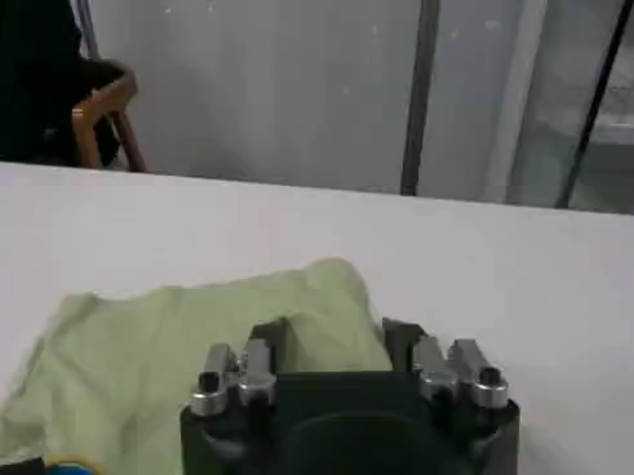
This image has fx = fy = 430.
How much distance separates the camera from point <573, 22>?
approx. 0.92 metres

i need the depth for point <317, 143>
approx. 1.74 metres

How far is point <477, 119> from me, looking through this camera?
approx. 1.56 metres

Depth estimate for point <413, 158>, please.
approx. 1.68 metres

